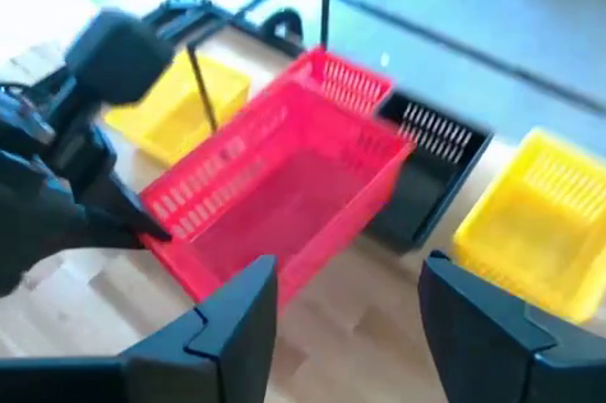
1. State the lateral offset of the red basket @ (277,190) with respect to the gripper tips. I need it in meters.
Probably 0.043 m left.
2. How far sideways must you move the gripper to be aligned with the black basket @ (450,140) in meters?
Maybe 0.138 m right.
3. Is the yellow basket @ (547,230) left or right of the gripper, and by how much in meters?
My estimate is 0.226 m right.
4. How far does the TCP still need to travel forward to reach the level of the red basket @ (277,190) in meters?
0.265 m in the pointing direction.
